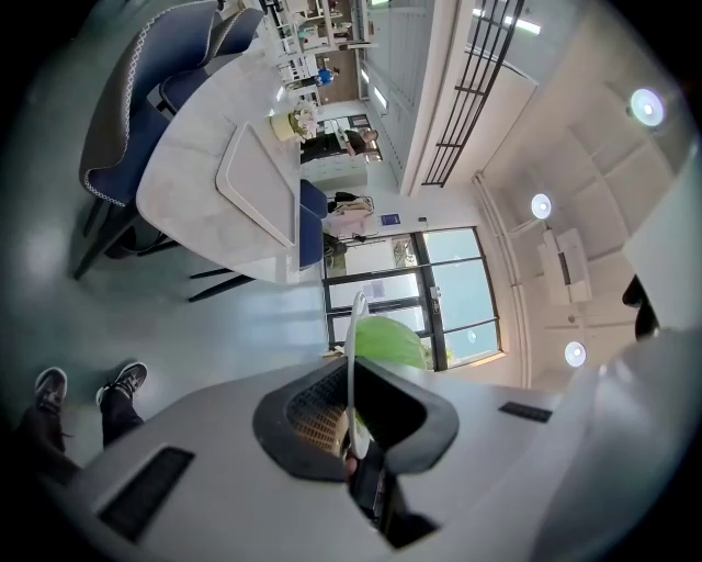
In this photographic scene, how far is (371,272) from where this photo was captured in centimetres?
394.8

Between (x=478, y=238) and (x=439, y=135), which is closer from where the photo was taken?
(x=439, y=135)

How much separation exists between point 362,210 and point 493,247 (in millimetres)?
3556

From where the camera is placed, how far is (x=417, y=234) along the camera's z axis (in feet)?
13.048

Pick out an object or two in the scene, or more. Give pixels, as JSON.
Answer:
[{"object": "vegetable", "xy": [389, 340]}, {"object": "dish", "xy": [354, 345]}]

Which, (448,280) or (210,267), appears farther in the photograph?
(448,280)

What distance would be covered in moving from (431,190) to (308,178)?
327.0 cm

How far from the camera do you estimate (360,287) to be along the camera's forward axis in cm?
395.0

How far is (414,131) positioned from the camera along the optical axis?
2.294m

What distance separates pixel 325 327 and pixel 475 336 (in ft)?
12.546

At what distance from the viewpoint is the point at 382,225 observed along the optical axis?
389.9 cm

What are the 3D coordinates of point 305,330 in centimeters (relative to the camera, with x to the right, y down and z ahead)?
(-70.4, 84.1, 259.2)

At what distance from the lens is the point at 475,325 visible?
11.871 ft

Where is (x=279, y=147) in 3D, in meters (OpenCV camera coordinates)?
(-0.313, -0.592, 0.604)

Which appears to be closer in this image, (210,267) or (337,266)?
(210,267)

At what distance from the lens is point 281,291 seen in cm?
203.6

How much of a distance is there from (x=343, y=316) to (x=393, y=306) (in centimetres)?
119.2

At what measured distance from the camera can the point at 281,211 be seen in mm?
575
